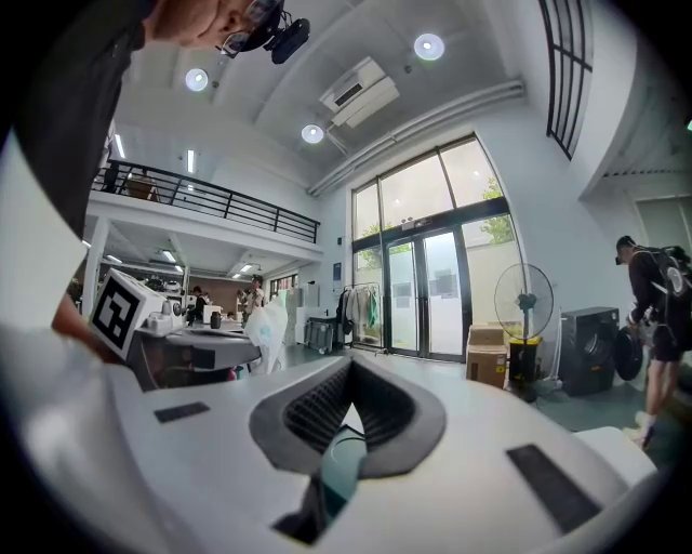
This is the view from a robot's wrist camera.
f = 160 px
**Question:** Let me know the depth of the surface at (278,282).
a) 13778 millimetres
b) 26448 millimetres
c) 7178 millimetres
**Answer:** c) 7178 millimetres

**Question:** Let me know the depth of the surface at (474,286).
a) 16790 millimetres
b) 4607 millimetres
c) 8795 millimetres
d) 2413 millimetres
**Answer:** d) 2413 millimetres

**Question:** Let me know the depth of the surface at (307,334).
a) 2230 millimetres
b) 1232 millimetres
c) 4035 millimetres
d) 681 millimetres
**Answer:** c) 4035 millimetres

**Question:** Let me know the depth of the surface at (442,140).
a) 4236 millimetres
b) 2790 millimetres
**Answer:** b) 2790 millimetres

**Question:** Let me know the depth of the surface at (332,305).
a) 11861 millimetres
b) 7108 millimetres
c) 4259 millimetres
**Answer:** c) 4259 millimetres

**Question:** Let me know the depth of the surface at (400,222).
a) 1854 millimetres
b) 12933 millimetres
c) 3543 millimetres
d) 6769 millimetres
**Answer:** c) 3543 millimetres

